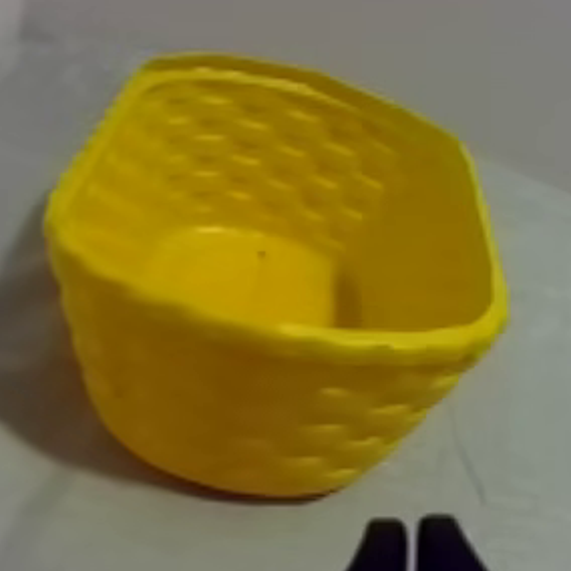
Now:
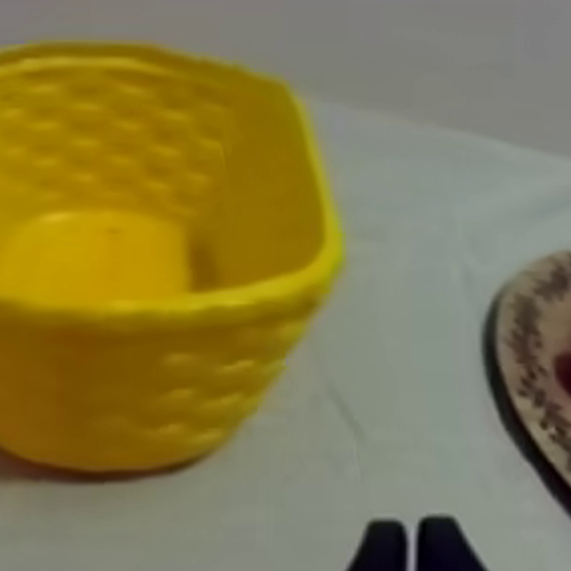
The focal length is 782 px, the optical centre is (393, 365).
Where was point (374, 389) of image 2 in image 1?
[502, 453]
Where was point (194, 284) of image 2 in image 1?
[338, 319]
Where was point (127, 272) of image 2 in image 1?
[272, 297]
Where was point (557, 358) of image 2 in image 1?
out of view
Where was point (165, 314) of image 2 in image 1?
[333, 349]
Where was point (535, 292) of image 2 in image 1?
out of view
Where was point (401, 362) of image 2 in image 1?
[529, 431]
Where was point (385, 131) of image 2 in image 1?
[534, 199]
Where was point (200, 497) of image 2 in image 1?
[319, 532]
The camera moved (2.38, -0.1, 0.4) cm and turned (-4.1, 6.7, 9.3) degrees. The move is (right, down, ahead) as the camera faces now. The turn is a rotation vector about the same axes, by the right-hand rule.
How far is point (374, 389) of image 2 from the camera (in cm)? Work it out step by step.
Same point in image 1: (502, 453)
Lens distortion: small
With the camera's turn undone = (502, 453) rotated by (4.1, -6.7, -9.3) degrees = (418, 385)
Disparity in x = 418 - 374 = 44 px
Pixels from centre = 418 - 393 = 25 px
Depth = (focal length * move right - pixels from centre * move ahead) / disparity = (782 * 2.38 - 25 * 0.4) / 44 = (1861.16 - 10) / 44 = 1851.16 / 44 = 42.1 cm
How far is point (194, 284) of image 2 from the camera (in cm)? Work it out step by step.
Same point in image 1: (338, 319)
Lens distortion: too large to triangulate
Estimated depth ~ 44.1 cm
